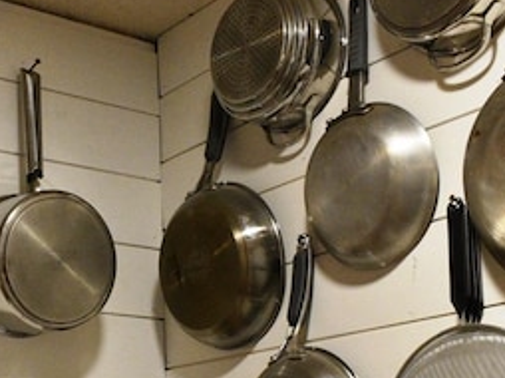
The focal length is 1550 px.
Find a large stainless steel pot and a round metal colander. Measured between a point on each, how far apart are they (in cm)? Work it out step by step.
Large stainless steel pot: pixel (34, 249), depth ≈ 199.6 cm
Round metal colander: pixel (279, 54), depth ≈ 190.9 cm
Offset in the image plane ≈ 38.6 cm
Depth offset = 199.6 - 190.9 = 8.7 cm
Distance = √(offset in the image plane² + depth offset²) = √(38.6² + 8.7²) = 39.6 cm
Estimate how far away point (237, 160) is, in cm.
208.2
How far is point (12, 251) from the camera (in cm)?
197.9
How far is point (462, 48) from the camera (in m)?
1.73
